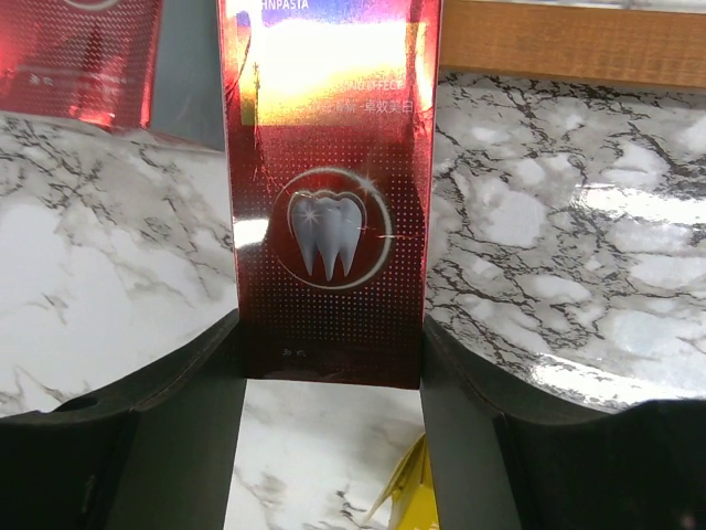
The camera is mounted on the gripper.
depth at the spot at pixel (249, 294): 4.9 in
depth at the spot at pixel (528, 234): 6.5 in
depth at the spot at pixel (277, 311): 4.9 in
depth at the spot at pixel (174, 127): 4.9 in
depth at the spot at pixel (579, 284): 6.5 in
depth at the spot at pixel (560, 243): 6.4 in
